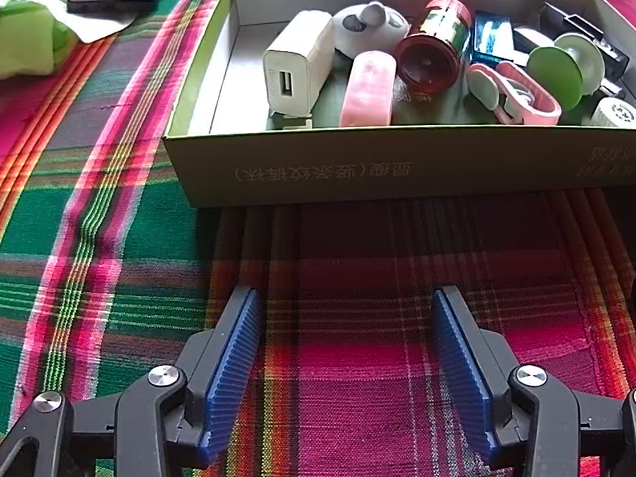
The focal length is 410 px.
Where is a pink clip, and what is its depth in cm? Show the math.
Position in the image: (366, 89)
Edges: (347, 87), (393, 92)
Apparent span = sqrt((393 - 347)**2 + (92 - 87)**2) = 46 px
Physical span ~ 1.8 cm
Distance from the camera = focal length * physical span / apparent span = 410 * 1.8 / 46 = 16.0 cm
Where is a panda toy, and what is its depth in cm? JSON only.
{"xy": [368, 26], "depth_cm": 19.5}
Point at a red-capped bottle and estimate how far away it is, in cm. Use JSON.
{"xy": [435, 49], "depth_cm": 17.0}
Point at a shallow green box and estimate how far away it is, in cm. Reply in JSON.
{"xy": [412, 165], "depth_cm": 13.4}
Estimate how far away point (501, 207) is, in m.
0.15
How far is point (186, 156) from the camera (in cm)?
12.5
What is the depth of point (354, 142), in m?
0.12
